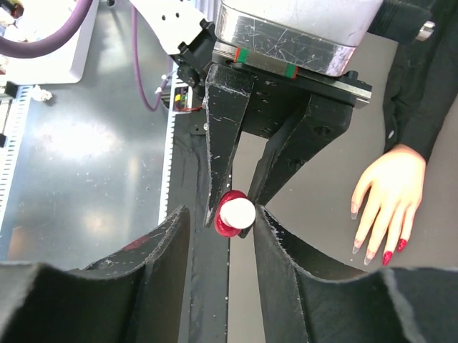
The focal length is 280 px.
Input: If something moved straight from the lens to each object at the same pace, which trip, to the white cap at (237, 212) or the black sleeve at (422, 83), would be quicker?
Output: The white cap.
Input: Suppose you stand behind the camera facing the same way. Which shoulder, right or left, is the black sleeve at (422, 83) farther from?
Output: Left.
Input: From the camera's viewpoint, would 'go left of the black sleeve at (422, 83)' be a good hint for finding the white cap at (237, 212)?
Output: Yes.
